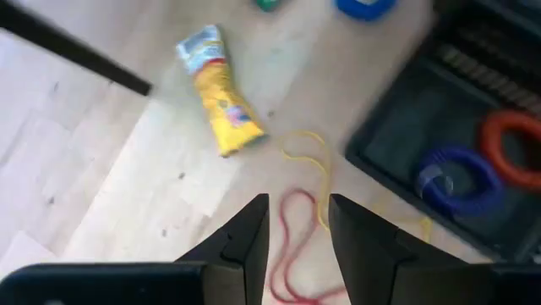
distance, fingertips to the blue coil seen at [456, 179]: 142 mm.
horizontal and vertical TCP correction for the black basket seen at [396, 119]: Right 79 mm, up 13 mm.
the yellow packet seen at [221, 95] lateral displacement relative to the gripper: Left 44 mm.
lateral move to align with the orange coil seen at [513, 144]: Right 154 mm.
EE-frame vertical error the yellow packet seen at [221, 95]: Up 30 mm.
